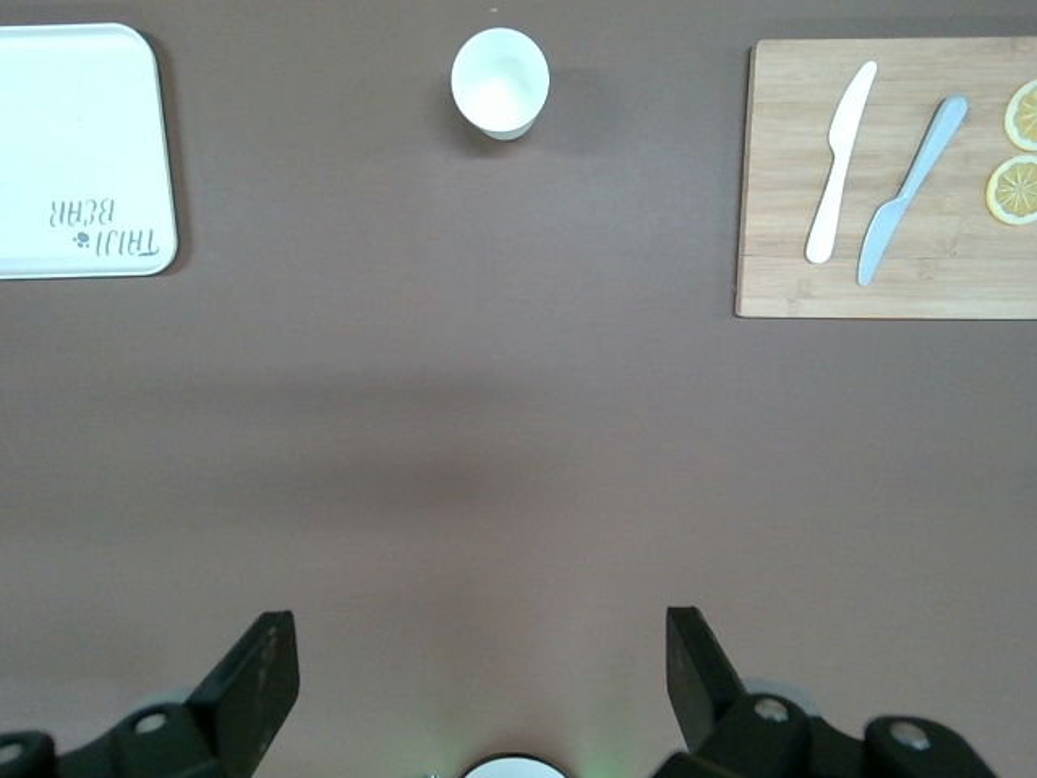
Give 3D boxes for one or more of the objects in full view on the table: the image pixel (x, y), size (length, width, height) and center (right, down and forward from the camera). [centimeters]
1. white cup: [499, 80], [7.4, 7.4, 8.1], [-1.2, -24.8, 52.6] cm

